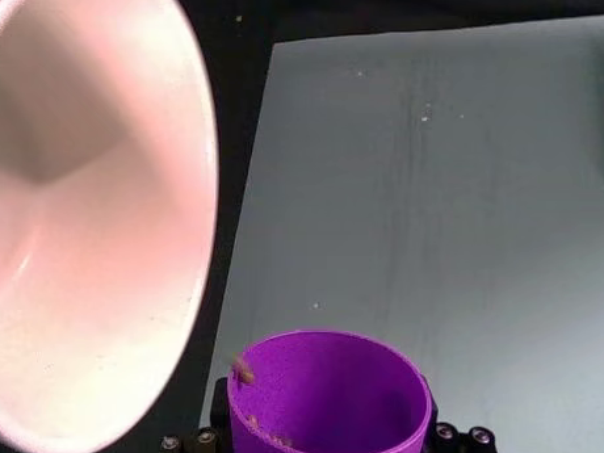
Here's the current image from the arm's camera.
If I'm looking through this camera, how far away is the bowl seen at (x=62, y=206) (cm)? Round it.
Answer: About 20cm
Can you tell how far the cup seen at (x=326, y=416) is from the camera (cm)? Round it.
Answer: About 16cm
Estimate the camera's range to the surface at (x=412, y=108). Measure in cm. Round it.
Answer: About 85cm
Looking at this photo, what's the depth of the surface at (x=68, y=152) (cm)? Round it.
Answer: About 20cm
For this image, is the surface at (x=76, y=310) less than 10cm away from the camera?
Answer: No
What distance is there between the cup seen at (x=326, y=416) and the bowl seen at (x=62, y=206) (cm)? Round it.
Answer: About 13cm
